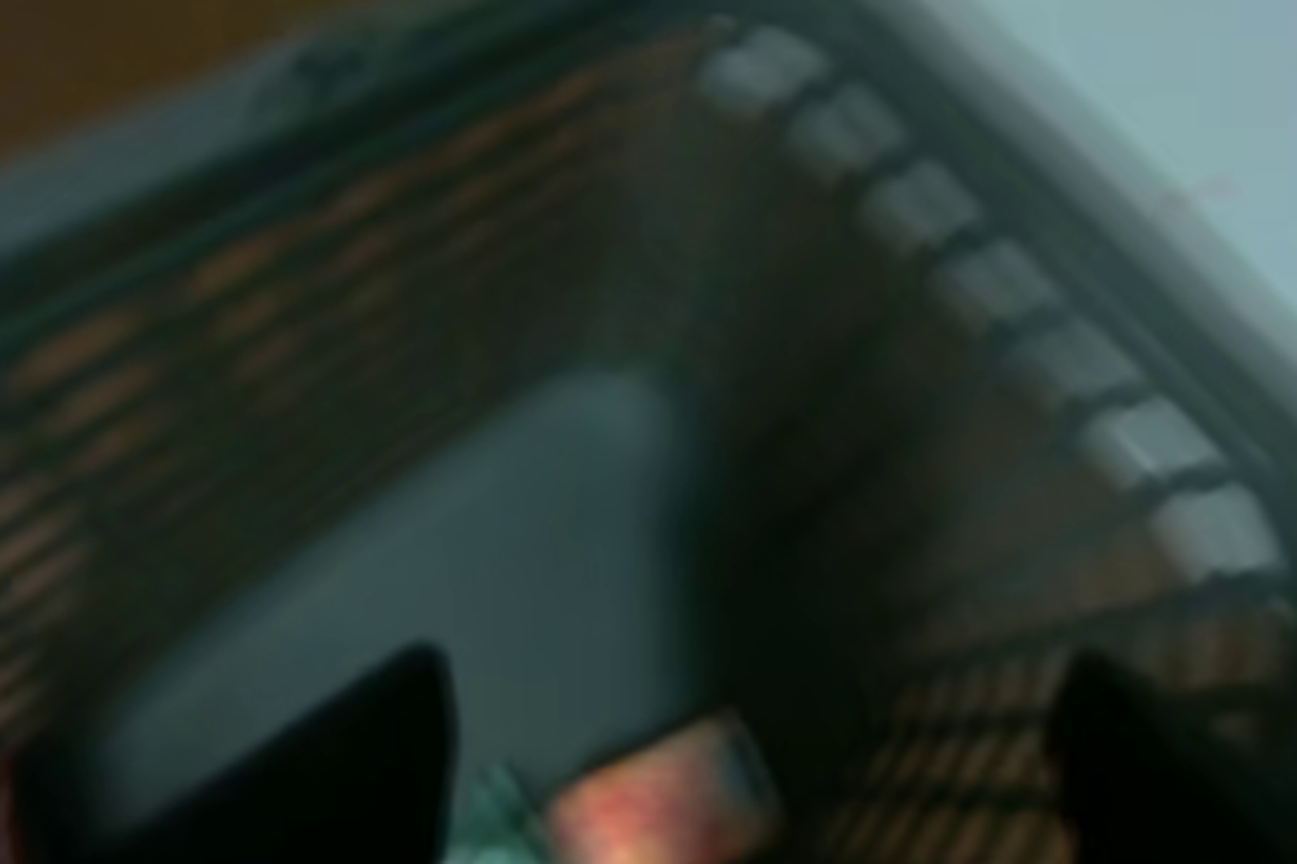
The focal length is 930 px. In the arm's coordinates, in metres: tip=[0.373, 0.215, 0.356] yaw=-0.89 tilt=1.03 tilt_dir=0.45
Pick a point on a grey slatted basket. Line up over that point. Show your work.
Grey slatted basket: pixel (642, 166)
Spot straight below the gripper: (441, 853)
Error right in the image ≈ 0.020 m
Error up in the image ≈ 0.217 m
Image right, in the arm's axes = (cos(yaw), sin(yaw)) = (cos(-0.89), sin(-0.89)) = (0.629, -0.777)
Image up, in the arm's axes = (-sin(yaw), cos(yaw)) = (0.777, 0.629)
Move = error right × image right + error up × image up = 0.020 × (0.629, -0.777) + 0.217 × (0.777, 0.629) = (0.181, 0.121) m
New position = tip + move = (0.373, 0.215) + (0.181, 0.121) = (0.554, 0.336) m
Distance to move = √(0.181² + 0.121²) = 0.218 m
Already lined up (within 0.02 m)? 0.218 ≥ 0.02, so no
